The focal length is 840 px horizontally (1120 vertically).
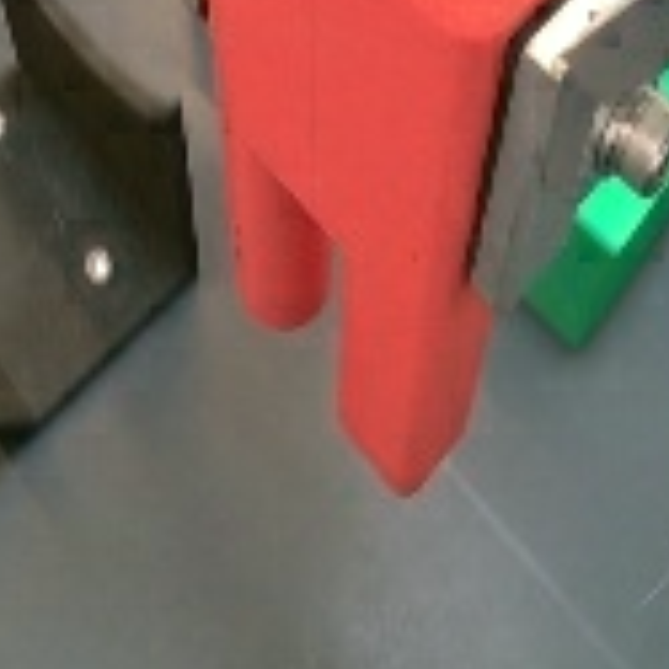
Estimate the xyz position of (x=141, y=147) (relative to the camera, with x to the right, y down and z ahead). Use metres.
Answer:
(-0.069, -0.051, 0.297)

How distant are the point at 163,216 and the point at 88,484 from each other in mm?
79

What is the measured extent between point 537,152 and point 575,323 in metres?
0.22

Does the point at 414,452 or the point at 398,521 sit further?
the point at 398,521

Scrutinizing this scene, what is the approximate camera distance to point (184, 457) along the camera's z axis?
303 mm

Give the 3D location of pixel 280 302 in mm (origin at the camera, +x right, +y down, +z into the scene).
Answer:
(-13, -6, 198)

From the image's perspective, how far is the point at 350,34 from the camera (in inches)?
4.80

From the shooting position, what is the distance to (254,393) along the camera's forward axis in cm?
31.5

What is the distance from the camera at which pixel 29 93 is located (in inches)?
14.13

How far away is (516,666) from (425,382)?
148mm

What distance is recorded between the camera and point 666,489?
30.8 cm

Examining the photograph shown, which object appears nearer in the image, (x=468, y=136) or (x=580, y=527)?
(x=468, y=136)

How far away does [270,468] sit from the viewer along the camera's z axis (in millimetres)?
303

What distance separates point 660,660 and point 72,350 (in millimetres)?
221

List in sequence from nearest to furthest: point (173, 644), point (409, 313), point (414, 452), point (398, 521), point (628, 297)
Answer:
point (409, 313) → point (414, 452) → point (173, 644) → point (398, 521) → point (628, 297)

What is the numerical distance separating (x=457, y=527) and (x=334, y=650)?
0.178 ft

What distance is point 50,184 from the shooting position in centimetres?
33.9

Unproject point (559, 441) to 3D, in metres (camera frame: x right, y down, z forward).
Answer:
(0.083, 0.029, 0.314)

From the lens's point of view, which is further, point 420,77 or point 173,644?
point 173,644

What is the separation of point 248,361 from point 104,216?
0.08 metres

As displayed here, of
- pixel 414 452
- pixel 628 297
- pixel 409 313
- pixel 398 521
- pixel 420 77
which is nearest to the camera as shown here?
pixel 420 77

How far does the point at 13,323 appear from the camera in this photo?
313 millimetres

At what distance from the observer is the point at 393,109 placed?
12.2 cm
